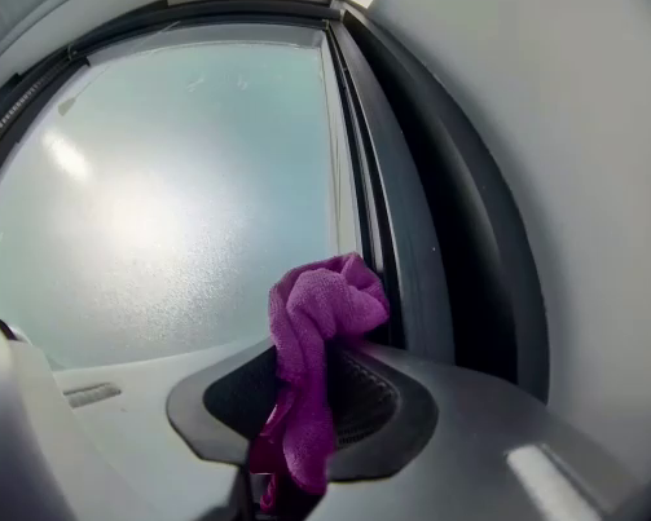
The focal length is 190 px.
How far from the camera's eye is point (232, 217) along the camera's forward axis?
179 millimetres

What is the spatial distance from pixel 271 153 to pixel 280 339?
209 mm

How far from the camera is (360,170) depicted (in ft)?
0.49

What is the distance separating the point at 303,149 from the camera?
220 millimetres

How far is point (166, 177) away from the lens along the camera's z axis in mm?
172

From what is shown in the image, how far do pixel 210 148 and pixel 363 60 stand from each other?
0.751 feet

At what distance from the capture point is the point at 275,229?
0.609ft

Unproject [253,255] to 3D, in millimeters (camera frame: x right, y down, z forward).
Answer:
(-67, -4, 175)

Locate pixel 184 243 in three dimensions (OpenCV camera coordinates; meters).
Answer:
(-0.135, -0.014, 0.162)

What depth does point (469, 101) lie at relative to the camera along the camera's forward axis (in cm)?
12.3

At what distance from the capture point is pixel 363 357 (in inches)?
3.12

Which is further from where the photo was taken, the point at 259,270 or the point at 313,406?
the point at 259,270

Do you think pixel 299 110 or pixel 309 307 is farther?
pixel 299 110

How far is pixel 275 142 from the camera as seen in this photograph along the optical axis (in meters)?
0.21

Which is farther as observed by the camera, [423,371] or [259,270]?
[259,270]

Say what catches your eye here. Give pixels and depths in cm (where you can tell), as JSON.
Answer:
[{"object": "cloth", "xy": [313, 356], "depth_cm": 9.2}, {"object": "glass", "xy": [155, 215]}]

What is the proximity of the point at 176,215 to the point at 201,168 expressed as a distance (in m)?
0.06

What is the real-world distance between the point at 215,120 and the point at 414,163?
25.9 centimetres
